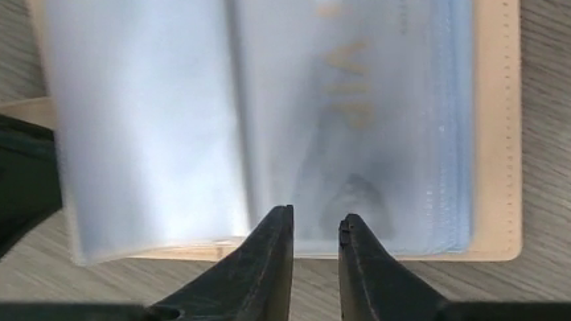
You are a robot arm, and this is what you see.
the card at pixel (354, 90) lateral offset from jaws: right by 0.012 meters
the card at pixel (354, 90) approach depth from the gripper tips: 0.033 meters
